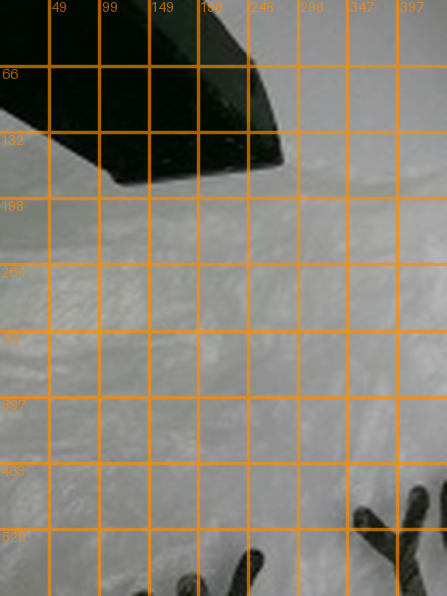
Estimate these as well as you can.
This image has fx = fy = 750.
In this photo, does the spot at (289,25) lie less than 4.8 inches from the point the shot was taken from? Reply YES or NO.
NO
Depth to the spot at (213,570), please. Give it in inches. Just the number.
5.7
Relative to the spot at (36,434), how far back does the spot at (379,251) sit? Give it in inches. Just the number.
1.9
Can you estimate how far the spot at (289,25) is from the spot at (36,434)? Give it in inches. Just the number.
4.6
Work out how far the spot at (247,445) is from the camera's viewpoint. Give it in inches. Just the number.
6.1
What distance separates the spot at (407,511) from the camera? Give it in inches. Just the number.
6.6
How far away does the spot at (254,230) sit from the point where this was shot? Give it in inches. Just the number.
6.8
